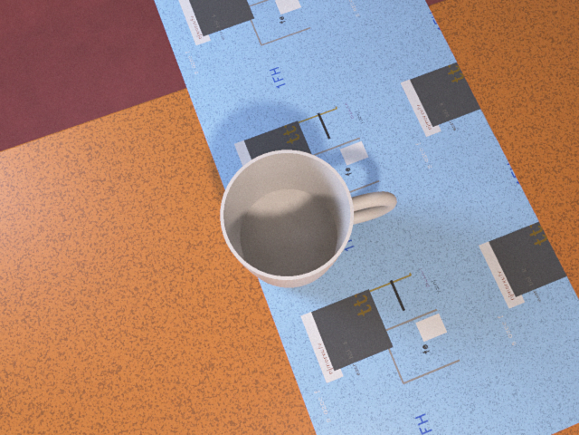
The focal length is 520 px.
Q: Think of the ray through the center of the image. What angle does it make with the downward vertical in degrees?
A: 13
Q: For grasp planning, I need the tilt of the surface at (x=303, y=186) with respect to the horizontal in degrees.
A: 87
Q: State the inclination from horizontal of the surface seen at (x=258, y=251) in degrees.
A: 0
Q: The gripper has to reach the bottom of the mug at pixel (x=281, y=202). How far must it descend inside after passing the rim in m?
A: 0.08
